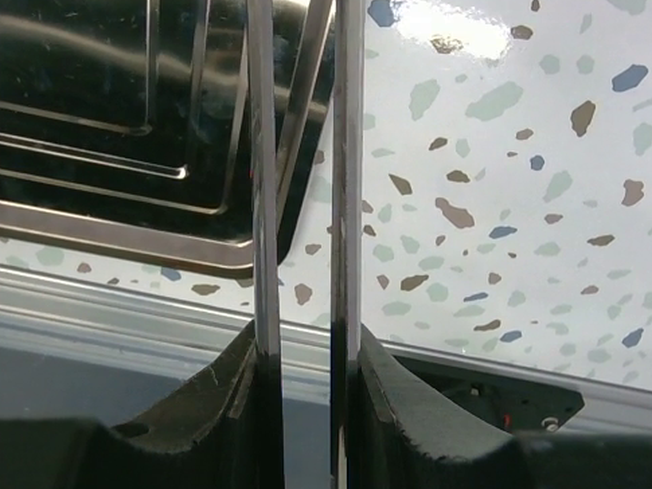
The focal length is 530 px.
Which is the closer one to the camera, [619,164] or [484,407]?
[619,164]

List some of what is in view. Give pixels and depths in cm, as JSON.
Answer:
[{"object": "steel tray", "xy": [35, 226], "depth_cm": 31.1}]

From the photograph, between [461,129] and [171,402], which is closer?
[171,402]

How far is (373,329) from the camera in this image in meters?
0.383

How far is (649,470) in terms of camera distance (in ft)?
0.106

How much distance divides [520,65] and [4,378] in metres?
0.442

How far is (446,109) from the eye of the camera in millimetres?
269

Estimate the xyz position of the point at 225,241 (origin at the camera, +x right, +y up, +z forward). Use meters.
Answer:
(-0.063, 0.002, 0.327)

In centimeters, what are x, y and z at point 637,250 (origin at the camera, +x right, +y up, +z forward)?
(19.4, -0.4, 33.0)

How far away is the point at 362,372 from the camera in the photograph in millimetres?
102

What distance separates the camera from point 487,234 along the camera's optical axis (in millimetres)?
323

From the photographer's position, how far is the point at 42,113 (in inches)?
10.65

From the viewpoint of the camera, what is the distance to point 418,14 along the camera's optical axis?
239 mm

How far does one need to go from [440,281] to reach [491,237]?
0.046 meters

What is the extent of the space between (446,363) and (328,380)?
94 millimetres

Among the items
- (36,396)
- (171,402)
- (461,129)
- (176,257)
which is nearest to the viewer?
(171,402)

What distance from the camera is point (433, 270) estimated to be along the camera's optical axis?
343mm

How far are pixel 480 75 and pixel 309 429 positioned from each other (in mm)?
336
